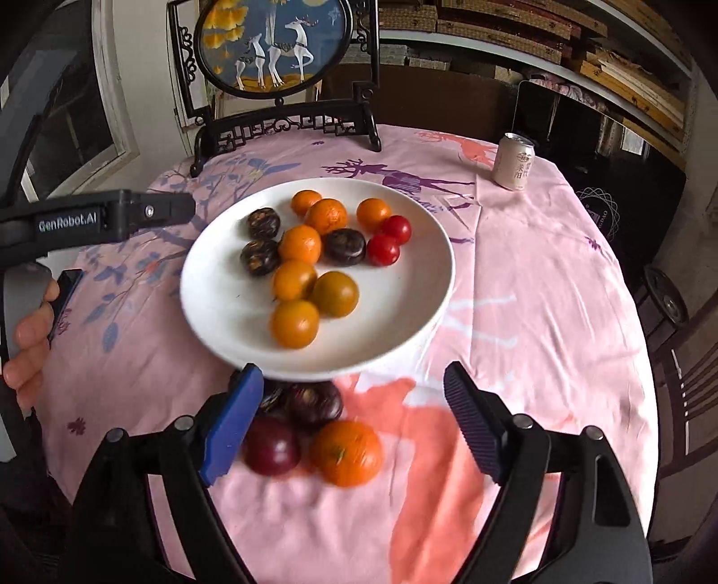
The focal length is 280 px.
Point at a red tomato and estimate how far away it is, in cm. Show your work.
Pixel: (382, 248)
Endpoints: (366, 249), (399, 249)
Size in the image = 399 − 366 = 33 px
Real size ≈ 3.0 cm
Distance from the camera = focal length × real size ÷ size in the image = 280 × 3.0 ÷ 33 = 25.5 cm
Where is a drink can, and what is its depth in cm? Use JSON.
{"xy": [514, 155], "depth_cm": 34.4}
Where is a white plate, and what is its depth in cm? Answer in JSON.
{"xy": [228, 307], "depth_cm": 23.2}
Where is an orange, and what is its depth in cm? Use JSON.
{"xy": [327, 215], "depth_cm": 25.9}
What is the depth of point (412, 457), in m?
0.158
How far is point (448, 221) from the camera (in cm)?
31.3
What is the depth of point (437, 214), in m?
0.323
